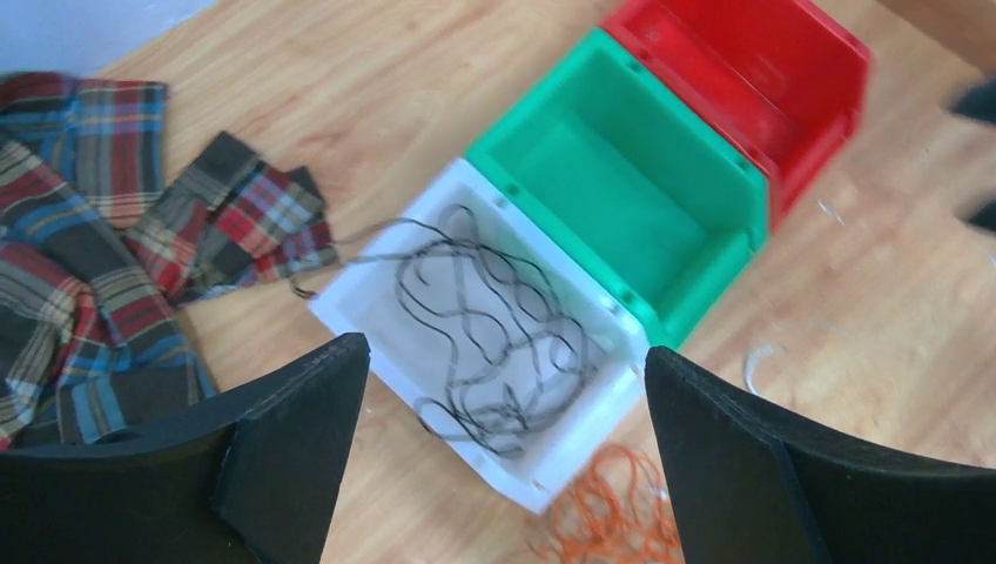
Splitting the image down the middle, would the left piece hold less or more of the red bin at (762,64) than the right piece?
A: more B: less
B
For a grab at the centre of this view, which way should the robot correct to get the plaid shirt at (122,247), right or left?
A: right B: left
B
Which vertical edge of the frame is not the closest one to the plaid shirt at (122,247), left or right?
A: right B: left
A
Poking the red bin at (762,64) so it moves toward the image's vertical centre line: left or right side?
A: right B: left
A
